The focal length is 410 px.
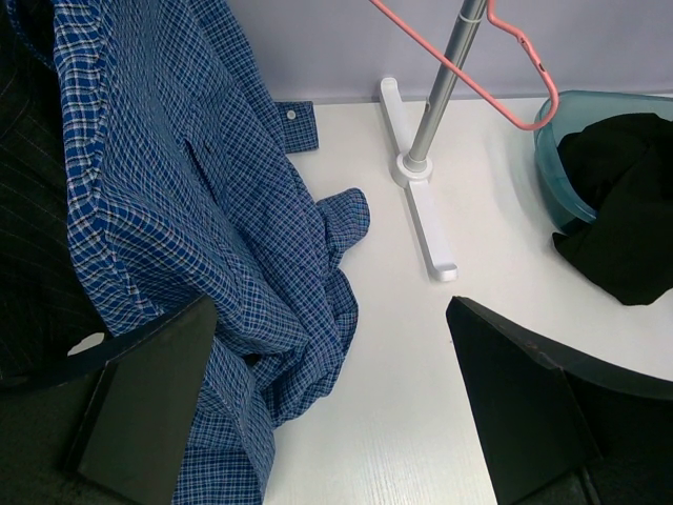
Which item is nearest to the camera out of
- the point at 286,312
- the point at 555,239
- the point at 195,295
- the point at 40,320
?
the point at 195,295

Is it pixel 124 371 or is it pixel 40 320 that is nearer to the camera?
pixel 124 371

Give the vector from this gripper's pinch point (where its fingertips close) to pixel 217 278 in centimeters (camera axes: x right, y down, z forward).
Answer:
(-6.7, -0.7, 8.4)

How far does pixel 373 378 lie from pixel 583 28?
2.112ft

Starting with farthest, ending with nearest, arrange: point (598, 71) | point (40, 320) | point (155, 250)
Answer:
1. point (598, 71)
2. point (40, 320)
3. point (155, 250)

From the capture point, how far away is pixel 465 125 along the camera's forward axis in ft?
2.260

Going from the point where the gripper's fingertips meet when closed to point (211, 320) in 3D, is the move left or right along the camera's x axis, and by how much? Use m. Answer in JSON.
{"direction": "left", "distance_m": 0.043}

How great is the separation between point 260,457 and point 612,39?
0.821m

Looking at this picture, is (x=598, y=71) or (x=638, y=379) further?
(x=598, y=71)

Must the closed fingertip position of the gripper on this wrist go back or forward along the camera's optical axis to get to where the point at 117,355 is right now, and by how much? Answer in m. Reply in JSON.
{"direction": "back", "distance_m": 0.059}

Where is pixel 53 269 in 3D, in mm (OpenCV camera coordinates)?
(-188, 9, 268)

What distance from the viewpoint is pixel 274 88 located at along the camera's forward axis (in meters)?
0.675

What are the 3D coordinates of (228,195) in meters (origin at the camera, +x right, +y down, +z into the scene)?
(-0.115, -0.064, 0.430)

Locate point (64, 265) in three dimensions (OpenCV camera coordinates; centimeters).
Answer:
(-18.2, 0.6, 27.0)

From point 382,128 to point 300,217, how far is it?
0.310m

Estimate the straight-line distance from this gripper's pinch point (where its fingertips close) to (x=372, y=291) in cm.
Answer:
38.6

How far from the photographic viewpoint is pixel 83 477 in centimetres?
7.4

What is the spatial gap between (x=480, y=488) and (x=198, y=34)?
52.8cm

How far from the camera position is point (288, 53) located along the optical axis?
62.0 cm

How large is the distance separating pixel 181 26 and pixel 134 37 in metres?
0.132

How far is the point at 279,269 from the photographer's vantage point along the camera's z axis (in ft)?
1.378

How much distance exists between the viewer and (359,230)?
0.539 metres

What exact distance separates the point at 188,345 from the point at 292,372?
11.52 inches

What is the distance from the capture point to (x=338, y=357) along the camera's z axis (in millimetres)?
419

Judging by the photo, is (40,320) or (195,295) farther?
(40,320)

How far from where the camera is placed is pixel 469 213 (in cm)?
60.4

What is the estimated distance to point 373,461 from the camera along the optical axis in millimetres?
439
